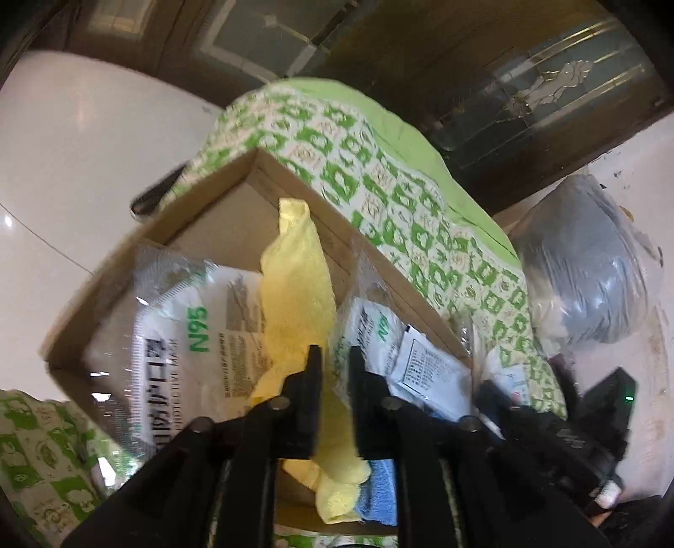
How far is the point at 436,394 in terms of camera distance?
19.8 cm

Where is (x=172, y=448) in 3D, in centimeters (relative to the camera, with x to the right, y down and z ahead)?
(-4.9, 5.0, 5.7)

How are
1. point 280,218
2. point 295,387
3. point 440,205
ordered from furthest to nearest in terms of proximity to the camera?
1. point 440,205
2. point 280,218
3. point 295,387

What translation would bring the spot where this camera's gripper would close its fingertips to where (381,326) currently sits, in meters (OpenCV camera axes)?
(0.035, -0.004, 0.055)

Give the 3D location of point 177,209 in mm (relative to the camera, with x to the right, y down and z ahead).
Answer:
(-93, -45, 132)

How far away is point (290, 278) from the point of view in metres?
0.159

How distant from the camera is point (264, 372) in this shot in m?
0.146

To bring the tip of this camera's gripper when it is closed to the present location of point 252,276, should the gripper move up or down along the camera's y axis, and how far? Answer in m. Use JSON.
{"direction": "up", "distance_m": 0.040}

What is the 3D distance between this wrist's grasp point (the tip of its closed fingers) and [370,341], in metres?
0.047

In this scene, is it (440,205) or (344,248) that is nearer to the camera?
(344,248)

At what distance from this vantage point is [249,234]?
0.600 ft

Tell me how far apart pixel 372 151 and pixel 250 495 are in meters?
0.368

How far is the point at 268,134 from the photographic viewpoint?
0.811 ft

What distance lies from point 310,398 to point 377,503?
109 mm

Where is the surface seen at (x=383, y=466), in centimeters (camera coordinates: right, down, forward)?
(3.1, 11.3, 13.1)

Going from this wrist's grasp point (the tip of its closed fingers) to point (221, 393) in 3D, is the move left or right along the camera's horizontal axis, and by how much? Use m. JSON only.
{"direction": "left", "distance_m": 0.059}

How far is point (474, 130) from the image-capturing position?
748 mm

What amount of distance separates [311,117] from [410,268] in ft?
0.744

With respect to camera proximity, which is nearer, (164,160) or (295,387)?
(295,387)

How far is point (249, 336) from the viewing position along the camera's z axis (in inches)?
5.83

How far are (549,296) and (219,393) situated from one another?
0.579 metres

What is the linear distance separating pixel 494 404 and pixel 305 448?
0.547ft

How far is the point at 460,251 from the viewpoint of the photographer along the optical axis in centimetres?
39.1

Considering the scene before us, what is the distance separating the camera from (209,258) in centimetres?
15.8

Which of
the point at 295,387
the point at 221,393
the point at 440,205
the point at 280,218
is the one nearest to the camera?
the point at 295,387

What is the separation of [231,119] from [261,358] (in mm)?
319

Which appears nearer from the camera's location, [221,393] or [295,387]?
[295,387]
